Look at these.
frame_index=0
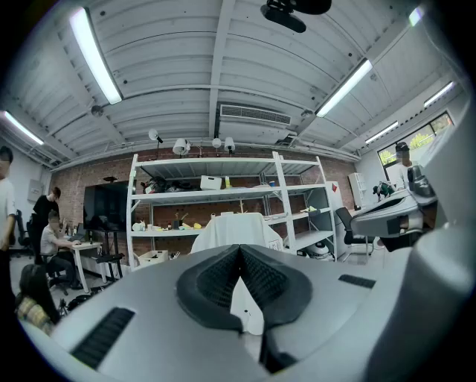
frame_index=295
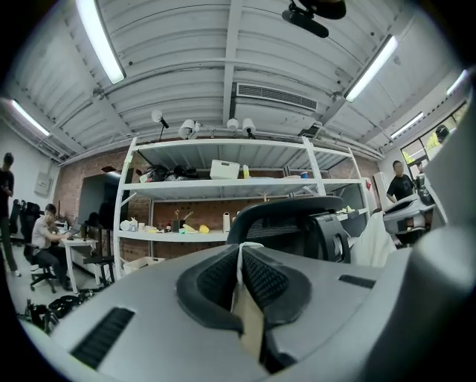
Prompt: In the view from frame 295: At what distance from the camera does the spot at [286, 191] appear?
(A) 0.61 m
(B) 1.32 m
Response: B

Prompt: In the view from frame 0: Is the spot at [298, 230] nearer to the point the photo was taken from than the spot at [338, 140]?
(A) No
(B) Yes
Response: B

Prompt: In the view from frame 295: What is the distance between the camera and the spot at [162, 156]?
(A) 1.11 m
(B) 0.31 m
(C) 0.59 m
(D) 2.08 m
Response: A

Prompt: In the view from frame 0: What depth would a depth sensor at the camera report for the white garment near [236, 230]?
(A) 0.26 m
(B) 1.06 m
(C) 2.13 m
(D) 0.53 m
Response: D

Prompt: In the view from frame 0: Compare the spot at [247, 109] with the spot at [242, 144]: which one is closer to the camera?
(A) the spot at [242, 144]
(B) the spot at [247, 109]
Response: B

